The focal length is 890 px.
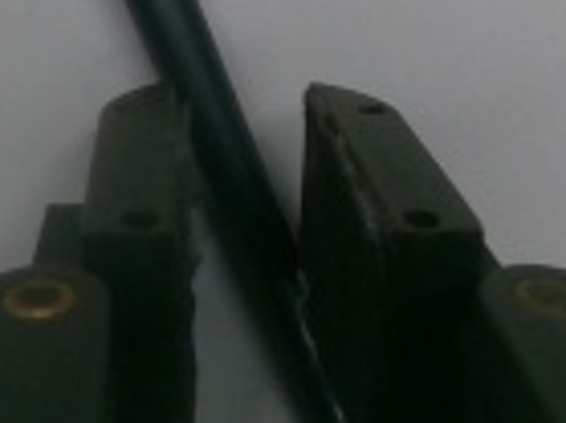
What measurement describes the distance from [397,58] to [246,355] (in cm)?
4.4

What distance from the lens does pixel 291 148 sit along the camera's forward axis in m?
0.110

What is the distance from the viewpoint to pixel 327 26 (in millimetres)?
116

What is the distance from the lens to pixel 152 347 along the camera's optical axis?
7.0 centimetres

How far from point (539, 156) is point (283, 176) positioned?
0.135ft

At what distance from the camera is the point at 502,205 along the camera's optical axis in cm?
12.5

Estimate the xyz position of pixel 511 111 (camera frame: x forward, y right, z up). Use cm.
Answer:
(12.5, 3.0, 1.4)

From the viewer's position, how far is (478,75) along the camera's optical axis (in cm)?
12.3

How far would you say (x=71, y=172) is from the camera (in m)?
0.108

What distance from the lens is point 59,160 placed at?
107 mm

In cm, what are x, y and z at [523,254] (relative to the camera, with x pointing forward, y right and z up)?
(12.6, 3.2, -0.5)

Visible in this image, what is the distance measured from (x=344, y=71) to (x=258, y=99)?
12 mm

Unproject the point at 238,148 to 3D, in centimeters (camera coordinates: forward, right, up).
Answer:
(9.9, -0.5, 0.7)

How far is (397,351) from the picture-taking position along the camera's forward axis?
0.243 ft

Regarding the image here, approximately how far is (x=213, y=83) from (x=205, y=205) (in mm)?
14

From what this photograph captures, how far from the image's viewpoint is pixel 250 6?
0.113m
